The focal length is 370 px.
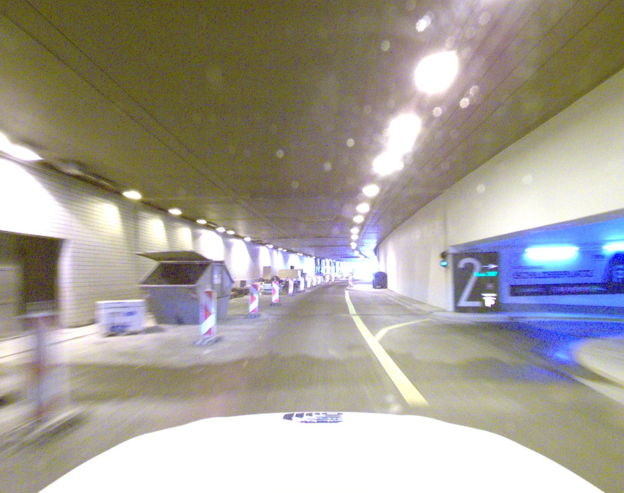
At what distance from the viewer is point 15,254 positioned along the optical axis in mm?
8995

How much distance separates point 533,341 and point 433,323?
321cm

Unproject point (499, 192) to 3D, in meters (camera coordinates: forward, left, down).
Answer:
(9.43, -4.69, -1.30)

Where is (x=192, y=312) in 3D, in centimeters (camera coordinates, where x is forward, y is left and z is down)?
(1099, 359, 196)

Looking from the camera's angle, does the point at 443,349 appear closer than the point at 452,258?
Yes

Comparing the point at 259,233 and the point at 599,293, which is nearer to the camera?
the point at 599,293

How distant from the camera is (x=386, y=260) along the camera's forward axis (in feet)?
104

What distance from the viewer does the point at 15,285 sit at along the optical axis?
29.1ft

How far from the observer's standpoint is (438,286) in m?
14.6

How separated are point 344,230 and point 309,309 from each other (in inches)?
427

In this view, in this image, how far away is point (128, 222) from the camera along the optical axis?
13.7 meters

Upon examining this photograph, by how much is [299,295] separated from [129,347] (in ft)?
59.2

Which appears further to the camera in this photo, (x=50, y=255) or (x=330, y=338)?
(x=50, y=255)

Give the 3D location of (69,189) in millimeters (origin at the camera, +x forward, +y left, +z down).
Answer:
(10724, 7015, -1605)

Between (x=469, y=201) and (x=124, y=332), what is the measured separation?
10.4 metres

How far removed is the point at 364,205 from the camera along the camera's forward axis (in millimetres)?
15578

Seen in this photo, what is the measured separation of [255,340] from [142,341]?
2.63 meters

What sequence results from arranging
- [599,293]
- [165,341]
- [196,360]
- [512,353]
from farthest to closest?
[599,293], [165,341], [512,353], [196,360]

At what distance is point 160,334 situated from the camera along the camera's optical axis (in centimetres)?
927

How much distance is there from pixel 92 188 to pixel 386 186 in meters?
9.39

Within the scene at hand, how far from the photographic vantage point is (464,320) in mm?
11755

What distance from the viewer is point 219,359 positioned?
6506 millimetres

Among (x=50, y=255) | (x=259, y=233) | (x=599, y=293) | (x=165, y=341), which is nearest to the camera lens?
(x=165, y=341)
